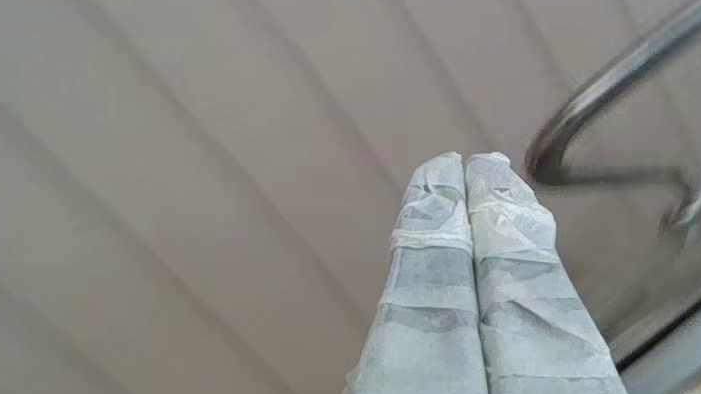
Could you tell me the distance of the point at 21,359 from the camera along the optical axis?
400mm

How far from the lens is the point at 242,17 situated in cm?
39.3

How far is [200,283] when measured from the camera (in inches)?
16.65

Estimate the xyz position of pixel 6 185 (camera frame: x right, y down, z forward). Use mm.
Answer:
(-189, -6, 377)

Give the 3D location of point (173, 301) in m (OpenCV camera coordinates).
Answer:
(-0.111, 0.066, 0.420)

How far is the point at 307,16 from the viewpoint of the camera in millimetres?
404

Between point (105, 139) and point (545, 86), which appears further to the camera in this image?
point (545, 86)

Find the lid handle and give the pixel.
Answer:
(668, 47)

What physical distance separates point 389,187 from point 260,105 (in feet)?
0.337

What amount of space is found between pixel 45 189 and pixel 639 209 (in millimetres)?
424

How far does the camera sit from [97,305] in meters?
0.407

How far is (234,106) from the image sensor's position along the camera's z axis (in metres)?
0.403

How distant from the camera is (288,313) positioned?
44.6 centimetres

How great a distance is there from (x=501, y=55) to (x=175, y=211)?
0.789 feet

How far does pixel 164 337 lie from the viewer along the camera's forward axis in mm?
424

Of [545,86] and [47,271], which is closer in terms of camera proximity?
[47,271]

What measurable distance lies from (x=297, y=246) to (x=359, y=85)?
113mm
